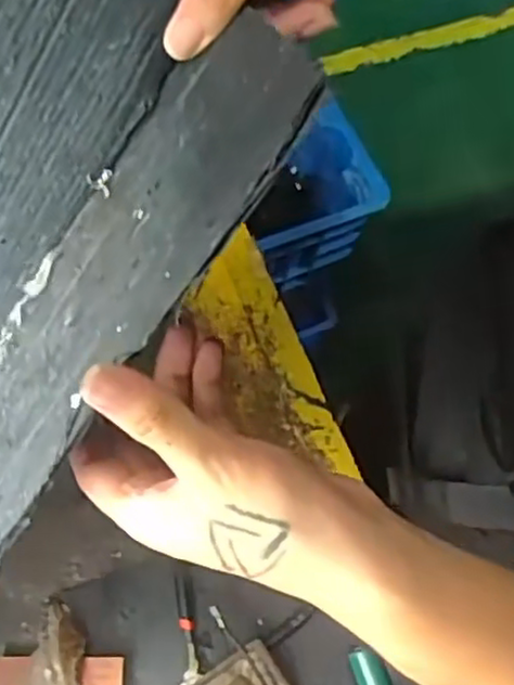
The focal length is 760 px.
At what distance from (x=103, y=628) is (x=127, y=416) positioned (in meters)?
0.334

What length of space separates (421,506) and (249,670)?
178mm

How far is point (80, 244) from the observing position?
37.4 cm

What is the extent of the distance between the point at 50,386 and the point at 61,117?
119 millimetres

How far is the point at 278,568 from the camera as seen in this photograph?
278mm

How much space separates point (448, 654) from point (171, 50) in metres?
0.268

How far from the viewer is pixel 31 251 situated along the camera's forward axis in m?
0.383

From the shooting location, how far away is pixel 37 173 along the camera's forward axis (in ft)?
1.180

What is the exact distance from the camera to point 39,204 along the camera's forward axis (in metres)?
0.370

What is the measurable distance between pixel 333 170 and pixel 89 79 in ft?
2.070

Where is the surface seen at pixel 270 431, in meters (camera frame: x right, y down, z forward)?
(0.011, 0.076, 0.629)

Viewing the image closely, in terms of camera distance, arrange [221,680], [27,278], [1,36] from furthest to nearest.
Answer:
[221,680]
[27,278]
[1,36]

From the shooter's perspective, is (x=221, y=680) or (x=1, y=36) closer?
(x=1, y=36)

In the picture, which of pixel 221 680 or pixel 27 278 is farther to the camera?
pixel 221 680

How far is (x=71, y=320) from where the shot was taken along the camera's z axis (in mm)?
361

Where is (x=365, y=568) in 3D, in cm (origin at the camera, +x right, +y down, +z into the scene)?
(4.0, 8.3, 27.4)

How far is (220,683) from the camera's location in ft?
1.701

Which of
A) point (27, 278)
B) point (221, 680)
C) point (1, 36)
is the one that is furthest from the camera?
point (221, 680)

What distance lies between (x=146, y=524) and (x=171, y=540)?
13mm

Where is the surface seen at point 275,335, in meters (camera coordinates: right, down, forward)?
(0.015, -0.004, 0.670)

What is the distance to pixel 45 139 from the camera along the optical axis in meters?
0.350

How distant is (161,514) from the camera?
29.1cm
